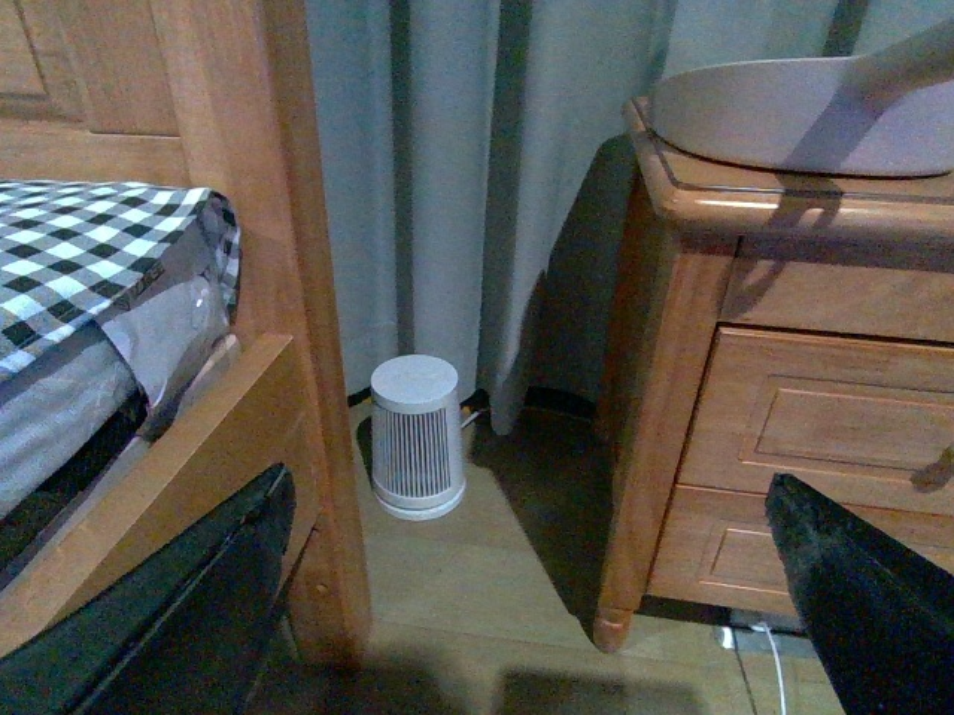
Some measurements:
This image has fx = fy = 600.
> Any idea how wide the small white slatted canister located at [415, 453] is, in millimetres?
about 115 mm
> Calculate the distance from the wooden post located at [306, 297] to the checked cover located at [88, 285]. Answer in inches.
about 6.0 in
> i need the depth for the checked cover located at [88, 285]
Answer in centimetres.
about 25.6 cm
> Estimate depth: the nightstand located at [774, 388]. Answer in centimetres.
about 42.2 cm
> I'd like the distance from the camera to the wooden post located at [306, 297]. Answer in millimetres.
about 398 mm
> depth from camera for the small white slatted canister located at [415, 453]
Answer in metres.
about 0.775 m
